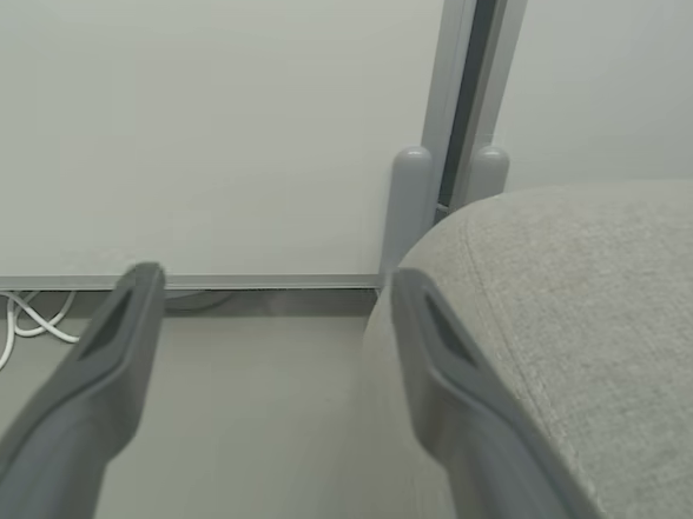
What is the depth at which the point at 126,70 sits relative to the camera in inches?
20.13

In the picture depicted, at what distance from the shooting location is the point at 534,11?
1.769 ft

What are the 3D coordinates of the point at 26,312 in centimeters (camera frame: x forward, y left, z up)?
(67.5, 39.8, -6.6)

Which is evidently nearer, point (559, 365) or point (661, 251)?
point (559, 365)

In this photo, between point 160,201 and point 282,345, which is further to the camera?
point 282,345

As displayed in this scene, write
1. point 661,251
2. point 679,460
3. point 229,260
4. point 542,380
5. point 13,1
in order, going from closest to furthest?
point 679,460, point 542,380, point 661,251, point 13,1, point 229,260

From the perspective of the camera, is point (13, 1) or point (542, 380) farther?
point (13, 1)

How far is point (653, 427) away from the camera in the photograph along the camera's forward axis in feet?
0.578

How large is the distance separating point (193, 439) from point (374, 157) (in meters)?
0.340

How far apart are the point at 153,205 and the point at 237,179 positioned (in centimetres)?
9.5

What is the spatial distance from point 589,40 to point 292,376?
0.453 meters

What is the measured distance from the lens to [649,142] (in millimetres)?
631

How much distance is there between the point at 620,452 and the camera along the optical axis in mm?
174

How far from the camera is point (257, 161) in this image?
0.582m

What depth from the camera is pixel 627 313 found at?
0.217 m

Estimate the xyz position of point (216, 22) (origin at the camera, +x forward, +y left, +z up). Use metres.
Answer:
(0.501, 0.117, 0.212)

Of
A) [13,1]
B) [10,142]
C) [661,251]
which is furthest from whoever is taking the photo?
[10,142]

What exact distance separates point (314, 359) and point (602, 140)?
39.0 cm

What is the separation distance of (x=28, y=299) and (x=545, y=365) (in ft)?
2.241

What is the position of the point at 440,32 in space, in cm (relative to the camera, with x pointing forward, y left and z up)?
(53.7, -8.5, 21.0)

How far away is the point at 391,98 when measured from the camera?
1.856 ft

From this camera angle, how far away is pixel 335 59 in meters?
0.536

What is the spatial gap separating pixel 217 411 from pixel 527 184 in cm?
41.2
